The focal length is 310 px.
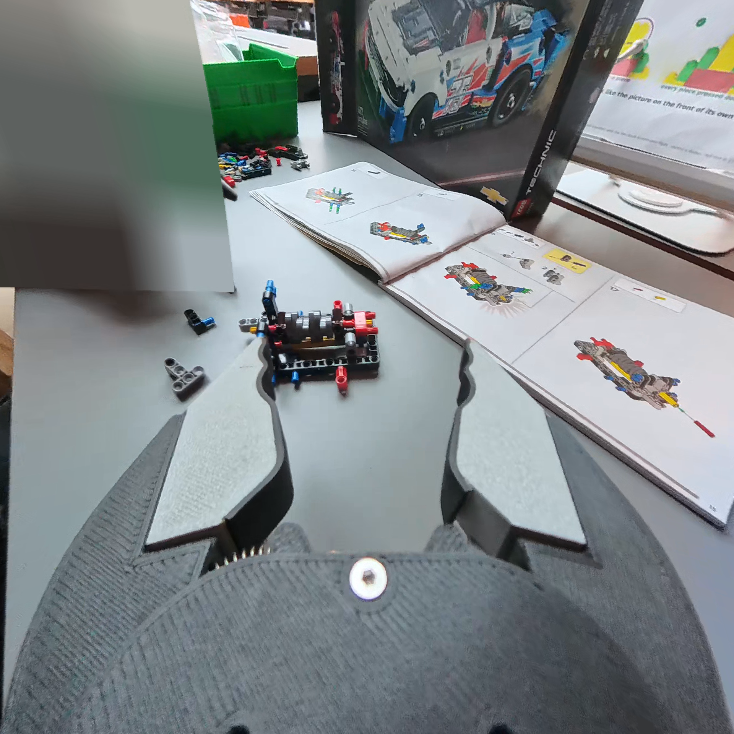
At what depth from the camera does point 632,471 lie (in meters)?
0.18

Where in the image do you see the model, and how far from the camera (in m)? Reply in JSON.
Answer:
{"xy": [317, 337], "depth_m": 0.221}

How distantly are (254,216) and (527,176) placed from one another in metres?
0.31

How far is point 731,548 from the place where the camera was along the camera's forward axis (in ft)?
0.51

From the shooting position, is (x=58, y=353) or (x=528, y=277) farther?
(x=528, y=277)

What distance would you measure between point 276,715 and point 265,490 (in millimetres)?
36

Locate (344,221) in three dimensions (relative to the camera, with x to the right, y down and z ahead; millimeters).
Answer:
(-26, -170, 359)

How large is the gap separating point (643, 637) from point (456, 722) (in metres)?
0.03

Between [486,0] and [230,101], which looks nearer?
[486,0]

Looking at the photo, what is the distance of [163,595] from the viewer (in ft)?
0.17

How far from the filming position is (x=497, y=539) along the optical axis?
6.4 cm

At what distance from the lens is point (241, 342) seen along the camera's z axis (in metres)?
0.24

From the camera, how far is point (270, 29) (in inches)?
124.12

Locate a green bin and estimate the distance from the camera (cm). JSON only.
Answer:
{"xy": [254, 95], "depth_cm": 49.0}

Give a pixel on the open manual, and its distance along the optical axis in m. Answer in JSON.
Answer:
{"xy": [536, 302], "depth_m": 0.272}

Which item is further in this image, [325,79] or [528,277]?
[325,79]

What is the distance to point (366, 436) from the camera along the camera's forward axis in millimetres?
193

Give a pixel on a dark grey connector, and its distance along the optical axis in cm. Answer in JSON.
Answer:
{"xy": [184, 375], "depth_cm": 20.7}

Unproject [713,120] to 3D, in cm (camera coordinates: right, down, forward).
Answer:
(31.9, -22.6, 28.3)

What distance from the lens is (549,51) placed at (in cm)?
26.9

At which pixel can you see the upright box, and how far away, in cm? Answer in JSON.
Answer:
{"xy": [457, 91], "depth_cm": 36.4}

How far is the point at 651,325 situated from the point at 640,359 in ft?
0.16
